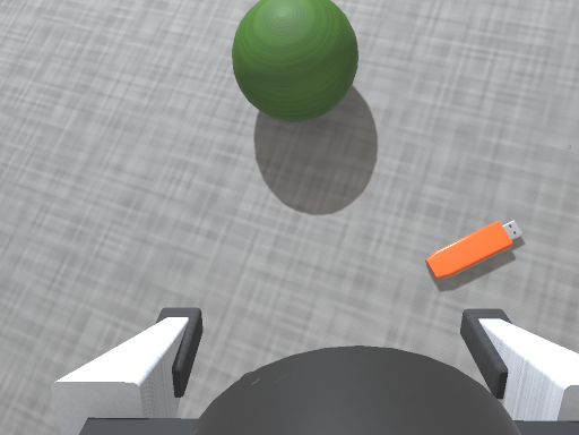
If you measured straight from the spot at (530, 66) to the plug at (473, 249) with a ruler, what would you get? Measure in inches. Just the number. 4.2
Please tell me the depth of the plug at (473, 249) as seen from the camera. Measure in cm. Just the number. 23.2
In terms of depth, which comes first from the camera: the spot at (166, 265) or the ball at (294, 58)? ball at (294, 58)
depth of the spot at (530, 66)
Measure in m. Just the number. 0.263
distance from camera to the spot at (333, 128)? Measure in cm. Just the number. 27.3
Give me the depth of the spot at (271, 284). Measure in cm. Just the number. 25.1
